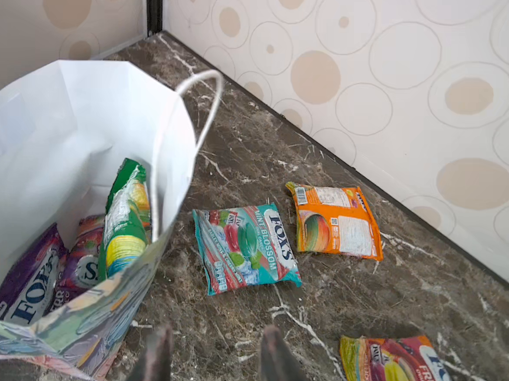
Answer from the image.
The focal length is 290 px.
After img = np.fliplr(img), which side of the teal packet located at (244, 245) is the berry-coloured packet located at (84, 258) on, left or right?
right

Which way would a fan aimed from the teal packet located at (244, 245) at the berry-coloured packet located at (84, 258) push the air, left or right as seen by the camera?
left

Swinging the camera to the left, is the purple packet located at (34, 282) lost from view later or earlier than the middle of the current shot?
later

